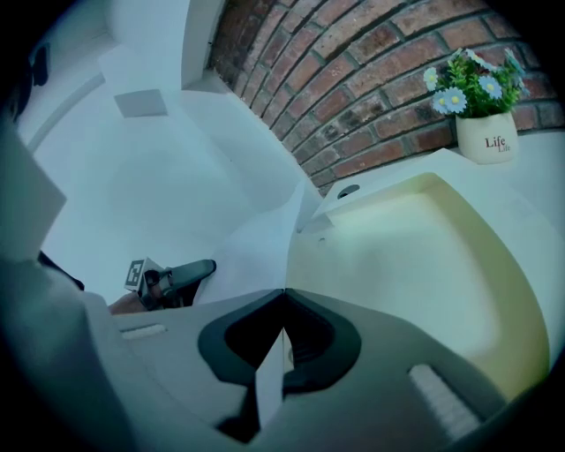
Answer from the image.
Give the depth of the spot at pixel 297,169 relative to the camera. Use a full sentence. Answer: The spot at pixel 297,169 has a depth from the camera of 0.495m.
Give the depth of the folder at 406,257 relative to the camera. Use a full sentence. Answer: The folder at 406,257 has a depth from the camera of 0.132m.
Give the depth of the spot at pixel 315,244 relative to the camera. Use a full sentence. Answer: The spot at pixel 315,244 has a depth from the camera of 0.276m.
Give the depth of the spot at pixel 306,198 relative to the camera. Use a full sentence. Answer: The spot at pixel 306,198 has a depth from the camera of 0.527m.
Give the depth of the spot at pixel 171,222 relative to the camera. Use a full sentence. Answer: The spot at pixel 171,222 has a depth from the camera of 0.391m.
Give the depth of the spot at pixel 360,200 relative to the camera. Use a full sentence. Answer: The spot at pixel 360,200 has a depth from the camera of 0.220m.
